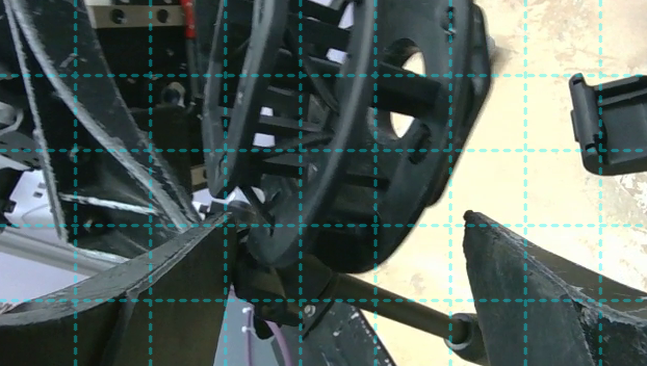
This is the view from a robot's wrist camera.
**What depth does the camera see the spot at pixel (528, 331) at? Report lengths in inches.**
3.8 inches

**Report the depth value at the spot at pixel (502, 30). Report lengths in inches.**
19.6 inches

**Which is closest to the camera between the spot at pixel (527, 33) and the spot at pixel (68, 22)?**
the spot at pixel (68, 22)

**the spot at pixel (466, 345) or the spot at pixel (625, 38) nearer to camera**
the spot at pixel (466, 345)

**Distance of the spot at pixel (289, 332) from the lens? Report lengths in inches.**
22.4 inches

